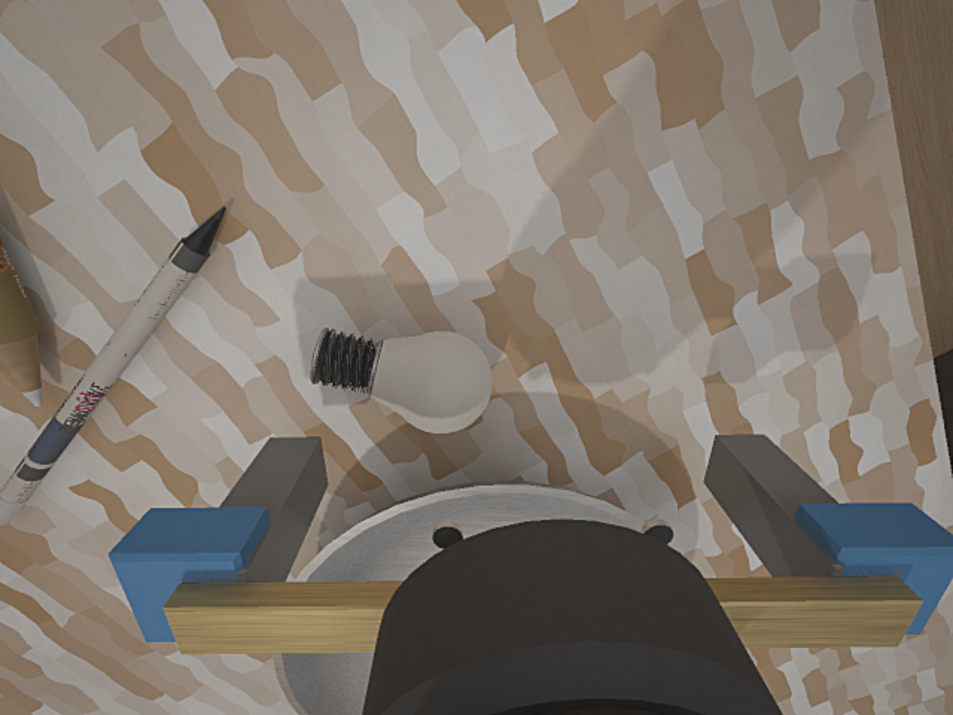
what move, relative to the hand itself, reaches the pen at (109, 364)
Use a full sentence.
Answer:
The displacement from the fingertips to the pen at (109, 364) in the end-effector frame is 11.9 cm left, 2.3 cm up and 1.5 cm forward.
Estimate the distance between the camera and the bulb. Tell me briefly.
Answer:
The depth at the bulb is 12.0 cm.
how far forward along the tool axis is pixel (816, 243) relative to the finger tips
Use a full sentence.
Answer:
Projected onto the approach axis, the distance from the fingertips to pixel (816, 243) comes to 3.6 cm.
What's the planar correction from the current tool axis to the bulb? Use a full sentence.
Answer:
To point right at the bulb, I need to shift 2.9 cm left and 2.5 cm up.
Compute the distance between the fingertips and pixel (627, 11). Use a full sentence.
Answer:
Distance from the claw tips to pixel (627, 11) is estimated at 12.1 cm.
How far to the left or right of where the gripper is pointing is pixel (29, 57)? Use a full sentence.
Answer:
Taken left-right from the claw, pixel (29, 57) is located 12.0 cm left.
